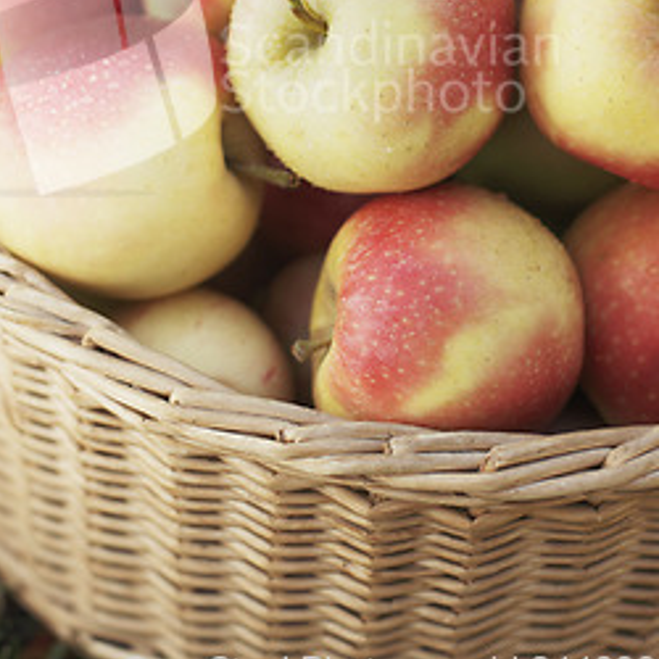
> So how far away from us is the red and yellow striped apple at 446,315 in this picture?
0.510 metres
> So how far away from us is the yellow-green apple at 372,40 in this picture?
0.512 metres
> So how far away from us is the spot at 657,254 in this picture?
0.529 metres
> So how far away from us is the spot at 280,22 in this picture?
0.527 metres
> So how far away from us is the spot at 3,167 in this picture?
0.546 metres
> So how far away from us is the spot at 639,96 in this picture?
0.506 metres
